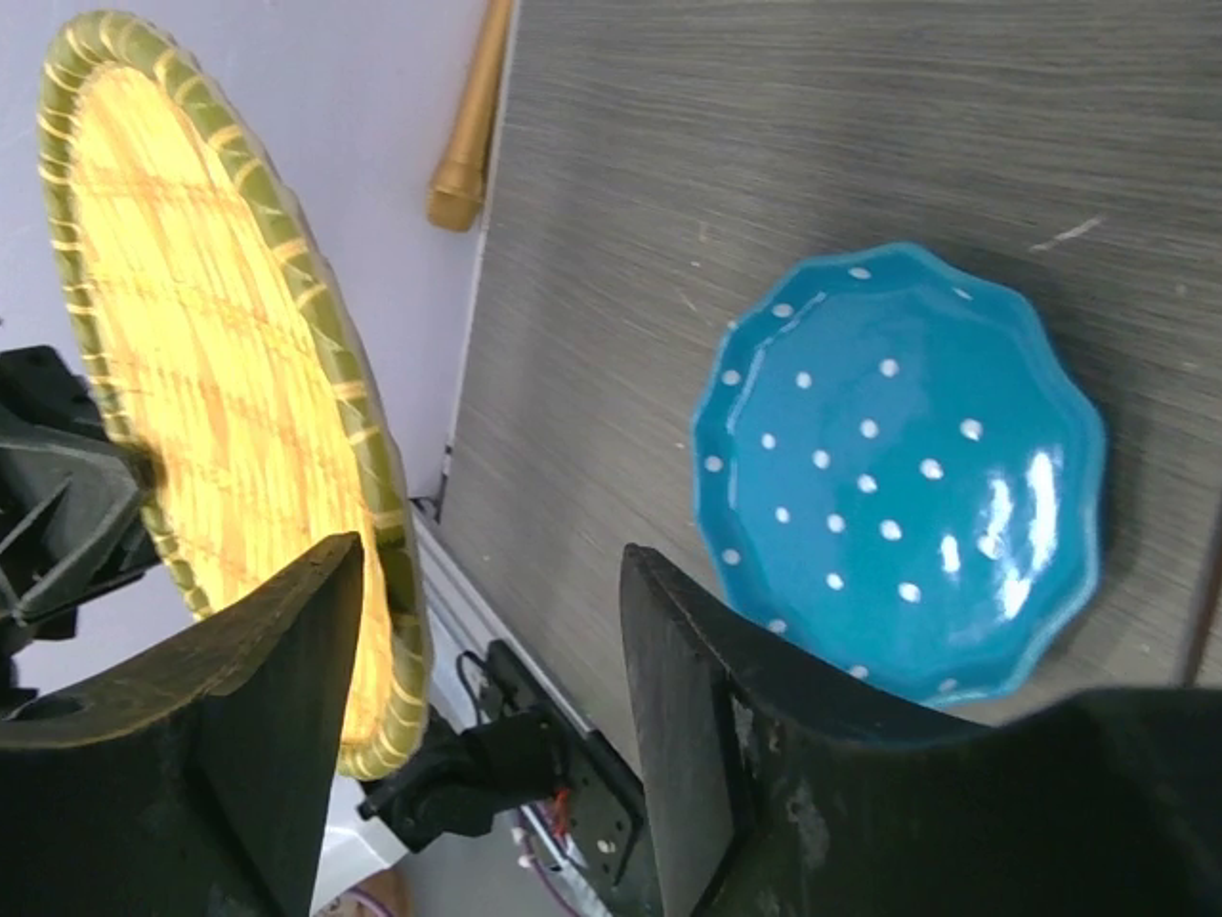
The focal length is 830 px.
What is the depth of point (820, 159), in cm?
38.1
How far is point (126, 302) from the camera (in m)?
0.223
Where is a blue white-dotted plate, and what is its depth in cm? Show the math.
Pixel: (900, 430)
Endpoints: (713, 379), (1099, 561)
Apparent span = sqrt((1099 - 713)^2 + (561 - 379)^2) = 427 px
True span: about 18.5 cm
Depth = focal length * true span / apparent span = 830 * 18.5 / 427 = 36.0 cm
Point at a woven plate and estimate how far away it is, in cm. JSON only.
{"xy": [231, 383], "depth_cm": 20.3}
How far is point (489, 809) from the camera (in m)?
0.548
